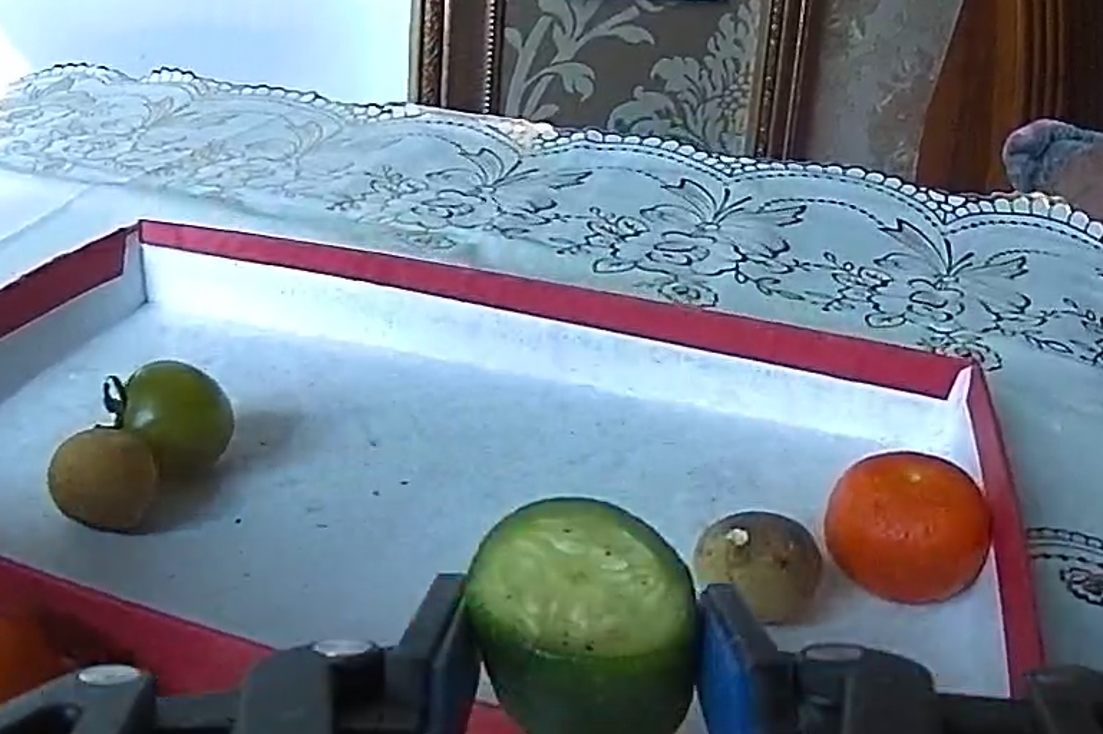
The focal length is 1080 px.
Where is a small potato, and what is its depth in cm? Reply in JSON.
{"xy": [756, 551], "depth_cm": 24.8}
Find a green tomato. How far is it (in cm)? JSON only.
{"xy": [167, 402], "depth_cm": 28.4}
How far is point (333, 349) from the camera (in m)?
0.373
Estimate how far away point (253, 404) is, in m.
0.336
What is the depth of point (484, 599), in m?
0.130
